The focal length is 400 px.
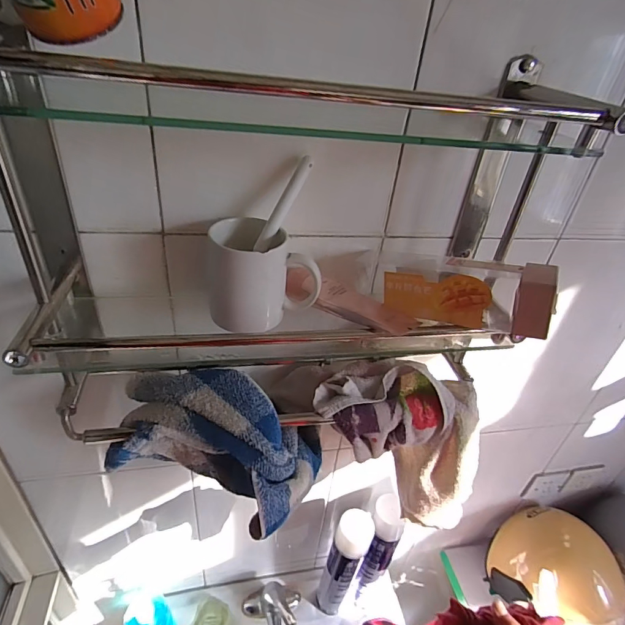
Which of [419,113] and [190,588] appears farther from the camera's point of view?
[190,588]

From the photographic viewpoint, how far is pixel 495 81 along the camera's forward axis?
40.7cm

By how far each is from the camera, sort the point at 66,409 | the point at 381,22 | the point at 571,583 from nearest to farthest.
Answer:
the point at 381,22 < the point at 66,409 < the point at 571,583

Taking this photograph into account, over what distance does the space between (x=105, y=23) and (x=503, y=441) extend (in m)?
0.972

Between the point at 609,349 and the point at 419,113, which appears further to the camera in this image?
the point at 609,349

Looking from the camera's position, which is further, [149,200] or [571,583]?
[571,583]

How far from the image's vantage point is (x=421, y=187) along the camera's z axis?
0.451 metres

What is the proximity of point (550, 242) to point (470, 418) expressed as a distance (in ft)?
0.862

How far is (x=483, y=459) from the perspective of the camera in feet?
3.087

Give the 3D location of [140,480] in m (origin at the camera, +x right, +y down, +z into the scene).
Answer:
(-0.495, 0.483, 1.150)

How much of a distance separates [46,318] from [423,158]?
0.400 meters

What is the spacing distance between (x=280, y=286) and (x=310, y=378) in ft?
0.533

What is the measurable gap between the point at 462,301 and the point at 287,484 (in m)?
0.264

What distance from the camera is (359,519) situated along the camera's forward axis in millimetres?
694

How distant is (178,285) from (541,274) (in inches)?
15.05

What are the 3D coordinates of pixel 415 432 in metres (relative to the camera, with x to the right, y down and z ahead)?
(0.129, 0.150, 0.502)

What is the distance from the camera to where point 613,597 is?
805 millimetres

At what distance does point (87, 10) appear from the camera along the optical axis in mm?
251

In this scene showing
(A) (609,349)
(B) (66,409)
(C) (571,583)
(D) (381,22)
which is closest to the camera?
(D) (381,22)

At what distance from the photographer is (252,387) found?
438 mm

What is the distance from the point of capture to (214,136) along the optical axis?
388 mm

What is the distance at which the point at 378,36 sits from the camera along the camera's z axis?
36.9cm

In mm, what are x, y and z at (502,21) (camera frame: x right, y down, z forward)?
(179, -274, 378)
